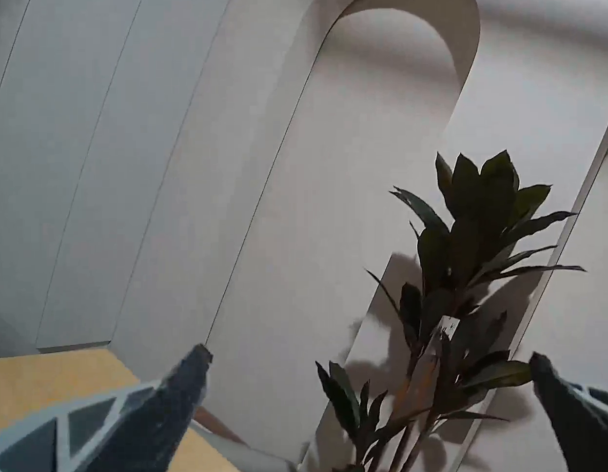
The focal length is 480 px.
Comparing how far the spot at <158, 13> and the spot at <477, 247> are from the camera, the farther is the spot at <158, 13>.
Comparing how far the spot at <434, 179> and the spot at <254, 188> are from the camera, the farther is the spot at <254, 188>.
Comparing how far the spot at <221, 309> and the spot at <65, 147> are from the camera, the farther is the spot at <221, 309>.
